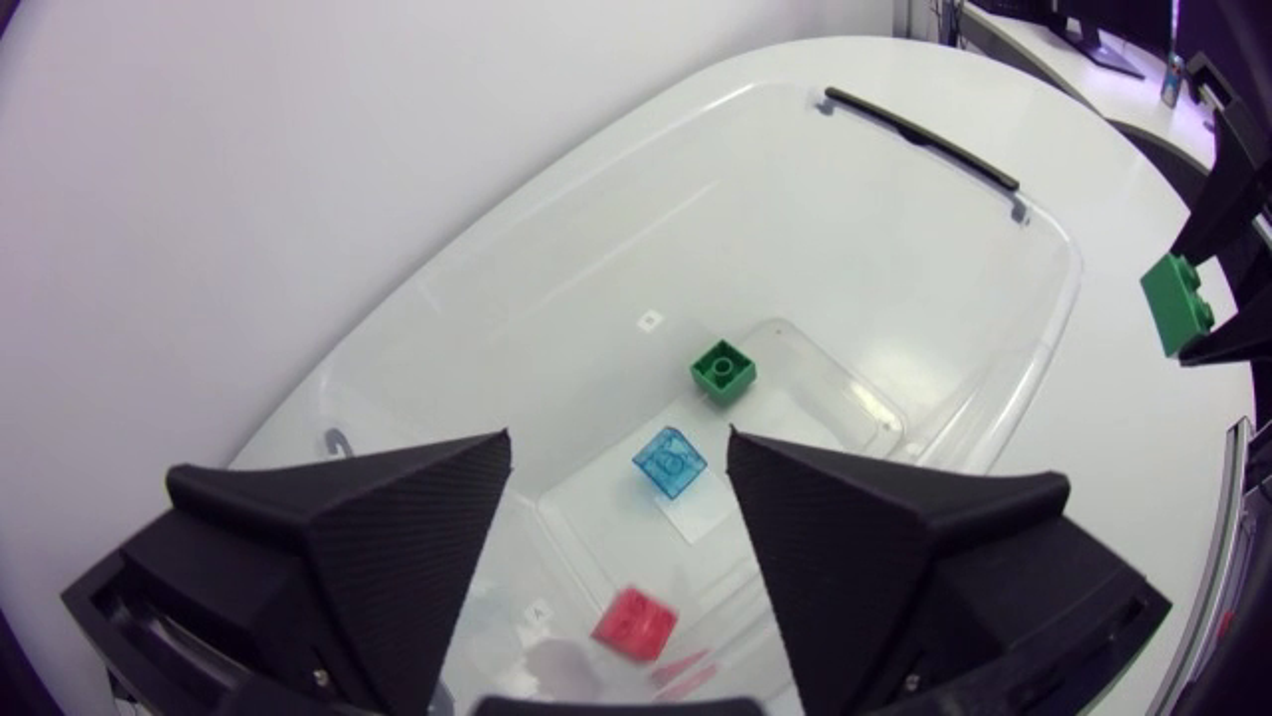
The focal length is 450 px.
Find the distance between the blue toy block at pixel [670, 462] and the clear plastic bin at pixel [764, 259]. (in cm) 19.0
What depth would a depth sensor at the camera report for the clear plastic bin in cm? 36.2
